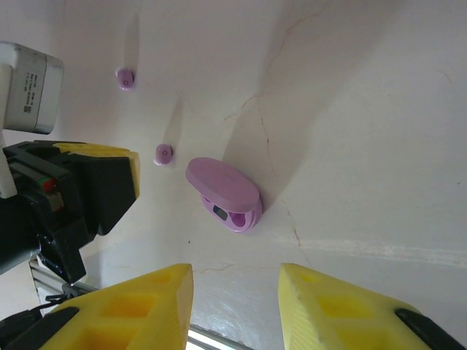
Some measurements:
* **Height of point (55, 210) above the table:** 13.3 centimetres
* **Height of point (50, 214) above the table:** 13.6 centimetres
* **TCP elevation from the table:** 12.2 centimetres
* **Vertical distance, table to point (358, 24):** 0.0 centimetres
